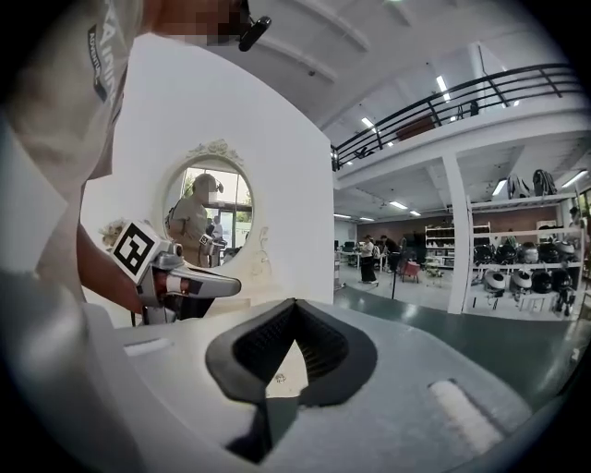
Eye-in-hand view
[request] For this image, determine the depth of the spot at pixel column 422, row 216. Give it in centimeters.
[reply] The spot at pixel column 422, row 216 sits about 417.1 centimeters away.
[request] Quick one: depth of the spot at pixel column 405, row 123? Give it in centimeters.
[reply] About 195.1 centimeters from the camera.
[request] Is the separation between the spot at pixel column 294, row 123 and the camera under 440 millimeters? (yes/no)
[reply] no
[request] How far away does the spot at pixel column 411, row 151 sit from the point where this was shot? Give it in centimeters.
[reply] Close to 171.6 centimeters.
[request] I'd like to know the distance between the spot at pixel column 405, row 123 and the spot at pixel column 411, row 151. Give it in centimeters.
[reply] Roughly 98.0 centimeters.
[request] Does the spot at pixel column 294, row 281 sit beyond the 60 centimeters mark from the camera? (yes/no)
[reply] yes
